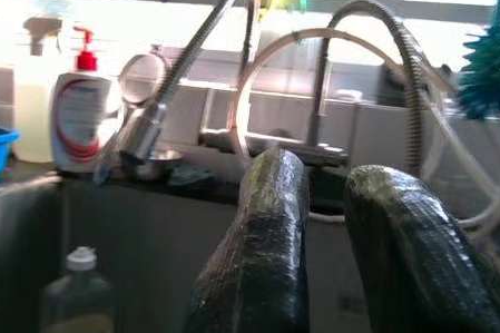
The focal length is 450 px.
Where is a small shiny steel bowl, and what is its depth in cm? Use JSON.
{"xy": [158, 166], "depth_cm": 56.5}
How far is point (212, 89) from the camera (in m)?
0.582
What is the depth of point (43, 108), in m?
0.605
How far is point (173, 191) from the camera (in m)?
0.554
